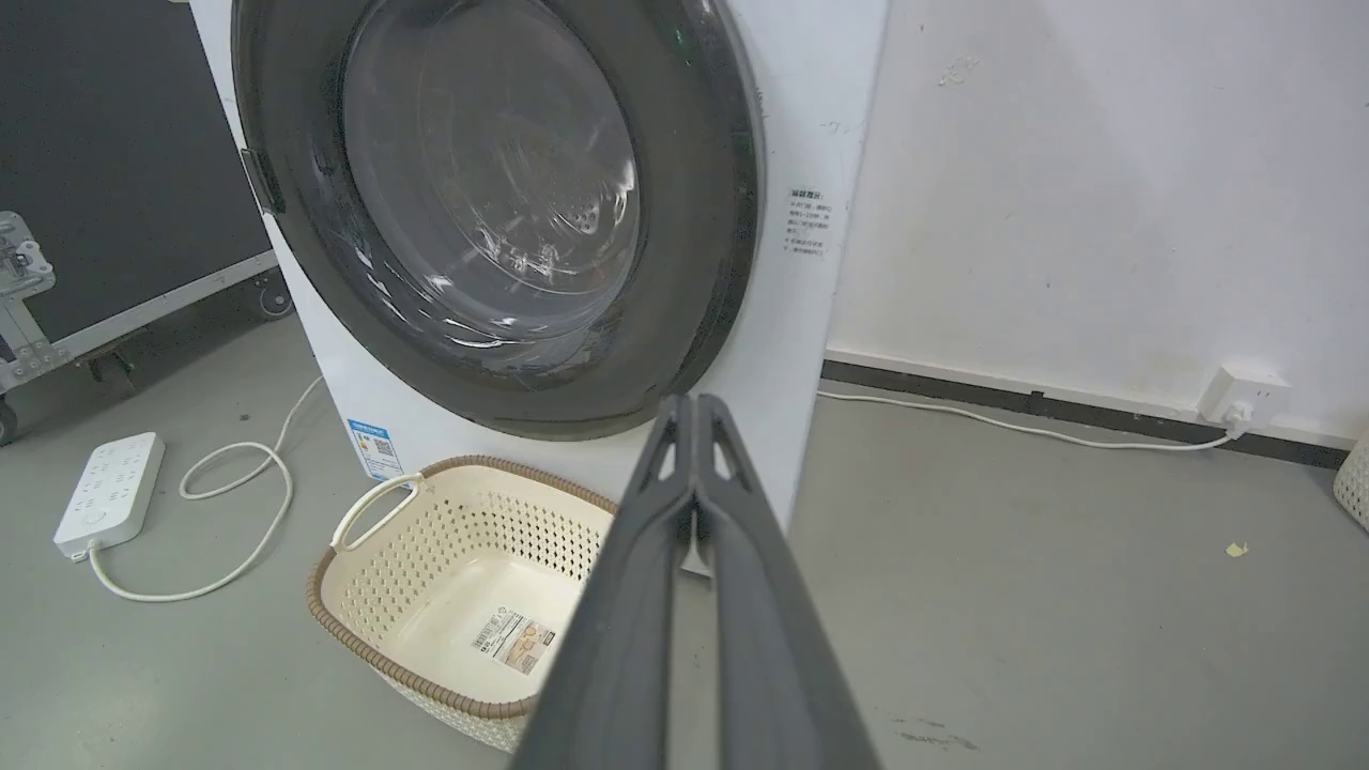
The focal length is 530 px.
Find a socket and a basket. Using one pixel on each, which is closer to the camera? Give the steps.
Socket: pixel (1247, 386), depth: about 80.7 cm
Basket: pixel (444, 595), depth: about 64.7 cm
Compare the depths: 64.7 < 80.7
Closer to the camera: basket
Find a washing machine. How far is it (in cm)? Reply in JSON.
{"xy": [553, 169], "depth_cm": 46.4}
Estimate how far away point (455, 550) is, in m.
0.67
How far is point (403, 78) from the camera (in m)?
0.45
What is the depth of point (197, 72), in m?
0.95
